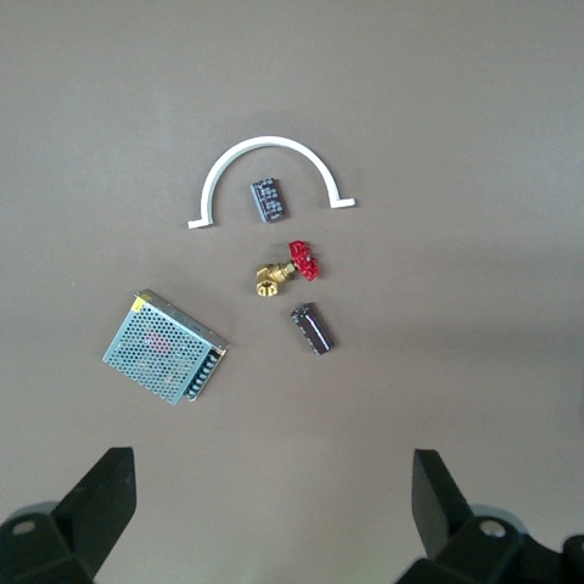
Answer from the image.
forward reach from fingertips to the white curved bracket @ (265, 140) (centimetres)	39.7
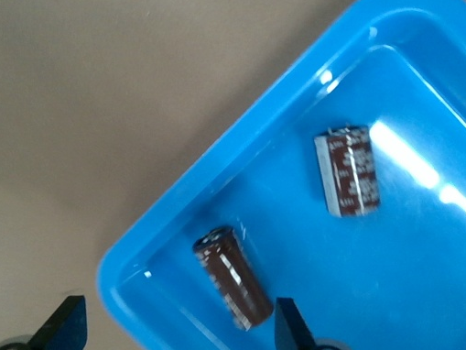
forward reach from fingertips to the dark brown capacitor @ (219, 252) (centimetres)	5.0
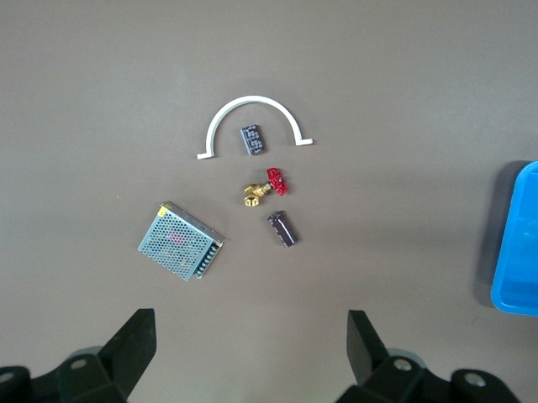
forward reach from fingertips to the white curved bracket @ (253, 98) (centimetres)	39.5
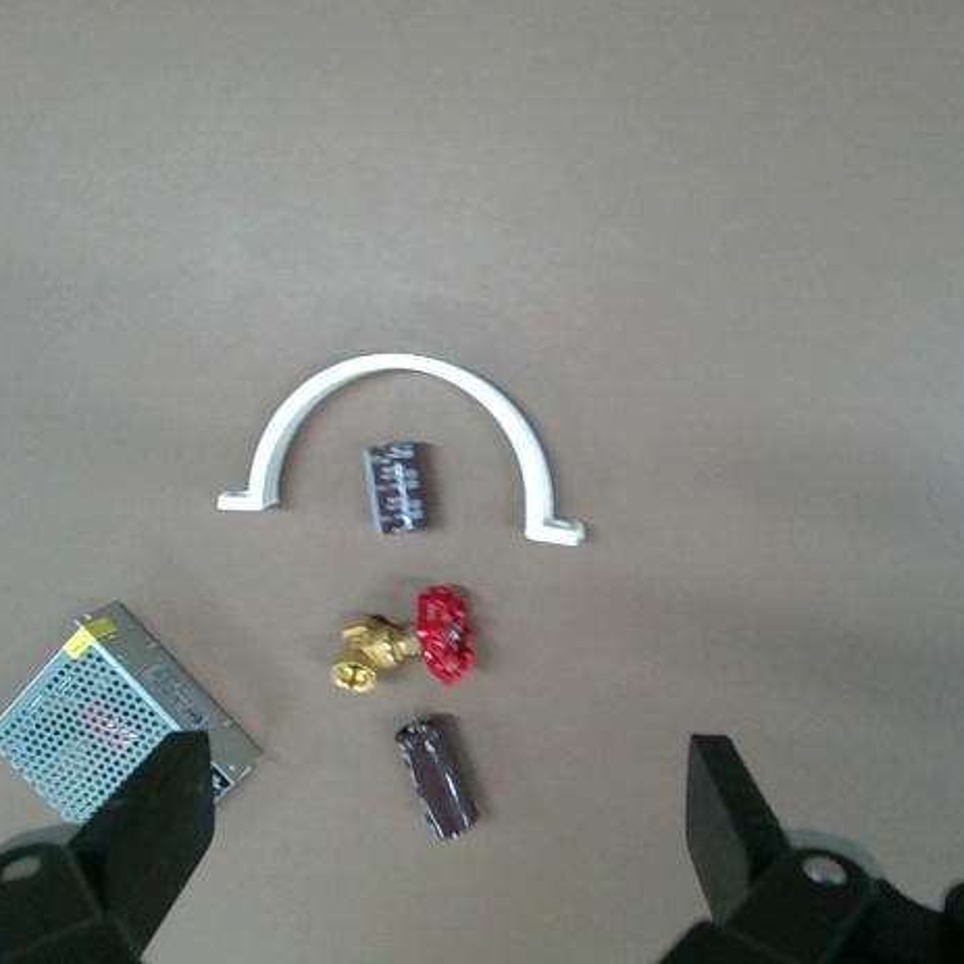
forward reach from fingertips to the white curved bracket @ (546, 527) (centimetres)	25.6
